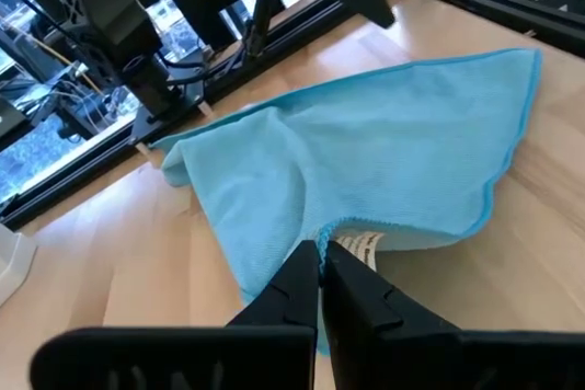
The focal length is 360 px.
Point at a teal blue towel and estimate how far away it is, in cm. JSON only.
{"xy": [376, 150], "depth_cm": 27.4}
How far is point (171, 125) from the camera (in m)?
0.480
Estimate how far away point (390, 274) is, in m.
0.209
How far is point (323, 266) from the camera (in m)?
0.090
